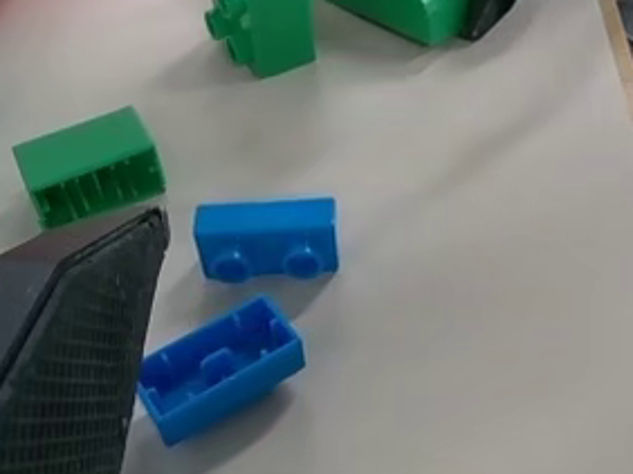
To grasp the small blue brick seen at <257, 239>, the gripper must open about 1.7 centimeters.
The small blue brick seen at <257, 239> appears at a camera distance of 20.5 centimeters.
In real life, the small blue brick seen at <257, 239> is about 3.2 centimeters long.
